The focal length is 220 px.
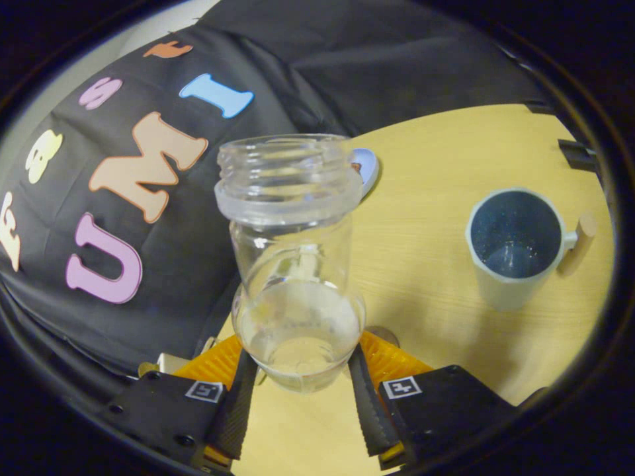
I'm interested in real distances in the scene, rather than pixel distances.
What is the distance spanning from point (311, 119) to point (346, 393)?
95.5cm

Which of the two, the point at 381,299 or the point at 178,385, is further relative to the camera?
the point at 381,299

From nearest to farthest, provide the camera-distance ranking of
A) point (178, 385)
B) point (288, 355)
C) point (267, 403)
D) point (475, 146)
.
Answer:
point (178, 385), point (288, 355), point (267, 403), point (475, 146)

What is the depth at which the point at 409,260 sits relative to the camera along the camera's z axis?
0.263m

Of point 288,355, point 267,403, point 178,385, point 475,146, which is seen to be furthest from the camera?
point 475,146

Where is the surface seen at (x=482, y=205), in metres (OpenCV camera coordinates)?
(0.117, -0.028, 0.120)

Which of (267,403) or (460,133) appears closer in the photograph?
(267,403)

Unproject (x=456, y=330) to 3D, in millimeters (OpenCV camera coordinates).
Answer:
(146, 107, 171)

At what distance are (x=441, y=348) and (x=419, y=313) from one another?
0.184 ft

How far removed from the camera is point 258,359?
89mm

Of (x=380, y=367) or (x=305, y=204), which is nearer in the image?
(x=305, y=204)

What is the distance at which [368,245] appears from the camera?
32.4cm

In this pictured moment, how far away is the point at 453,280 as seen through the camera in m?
0.209

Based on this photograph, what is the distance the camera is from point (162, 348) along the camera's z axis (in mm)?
483

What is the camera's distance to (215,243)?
1.936 feet

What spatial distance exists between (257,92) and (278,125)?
0.199 metres

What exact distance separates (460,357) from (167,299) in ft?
2.274

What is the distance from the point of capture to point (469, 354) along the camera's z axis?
14.4cm

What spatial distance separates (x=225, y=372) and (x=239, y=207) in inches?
3.53

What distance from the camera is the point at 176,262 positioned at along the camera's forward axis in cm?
52.5

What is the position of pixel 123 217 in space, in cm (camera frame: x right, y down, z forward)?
(-54.1, -7.4, 42.4)

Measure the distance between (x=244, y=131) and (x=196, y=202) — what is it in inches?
12.62

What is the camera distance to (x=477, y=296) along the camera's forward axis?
177 mm
